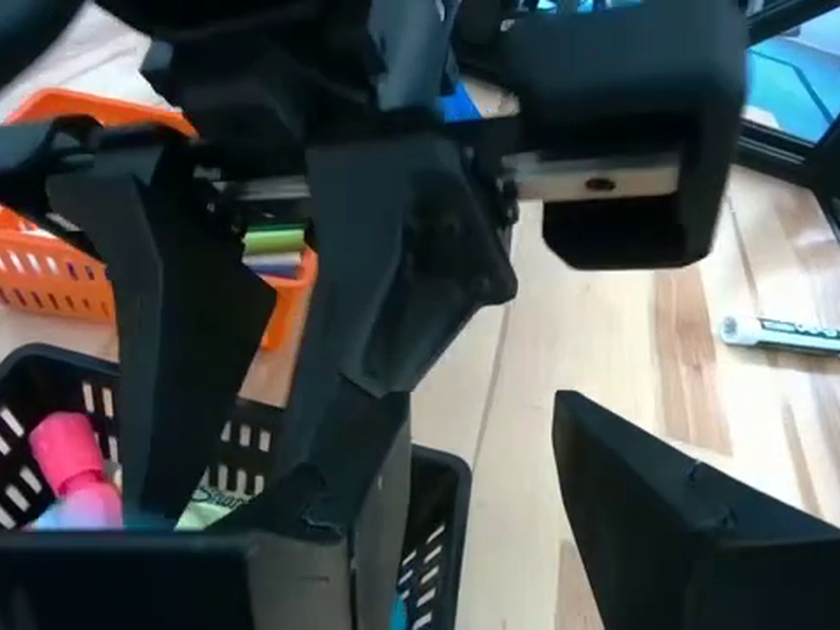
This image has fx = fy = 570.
How far across, left or right, is the orange basket at <35, 273> from the jaws? Reply in plain English.
My estimate is 0.174 m left.
